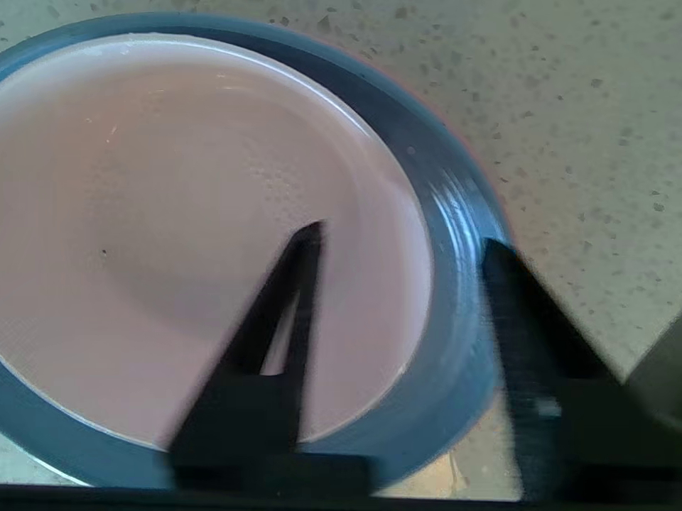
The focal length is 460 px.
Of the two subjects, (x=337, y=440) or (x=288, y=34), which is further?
(x=337, y=440)

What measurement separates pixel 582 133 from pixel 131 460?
20.8cm

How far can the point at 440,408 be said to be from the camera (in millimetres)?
175

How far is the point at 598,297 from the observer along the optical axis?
0.610ft

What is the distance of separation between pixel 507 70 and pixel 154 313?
0.511 ft

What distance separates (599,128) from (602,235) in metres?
0.042

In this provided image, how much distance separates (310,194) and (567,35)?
0.097m

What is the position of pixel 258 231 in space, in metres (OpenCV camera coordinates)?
(-0.030, -0.009, 0.170)

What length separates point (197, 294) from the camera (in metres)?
0.183

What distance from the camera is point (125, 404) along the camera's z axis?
17.9cm

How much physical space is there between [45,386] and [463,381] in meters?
0.153

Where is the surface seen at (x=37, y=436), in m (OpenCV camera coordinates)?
(-0.111, 0.067, 0.172)

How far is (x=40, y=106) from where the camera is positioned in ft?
0.452

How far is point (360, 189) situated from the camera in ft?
0.515

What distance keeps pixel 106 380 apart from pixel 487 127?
168 millimetres

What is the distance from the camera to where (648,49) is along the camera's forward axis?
145 mm

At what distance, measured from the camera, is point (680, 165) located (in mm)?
162

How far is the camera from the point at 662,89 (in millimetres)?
150

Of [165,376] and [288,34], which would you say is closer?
[288,34]

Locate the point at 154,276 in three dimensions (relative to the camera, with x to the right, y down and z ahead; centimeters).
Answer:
(-7.1, 0.8, 17.9)
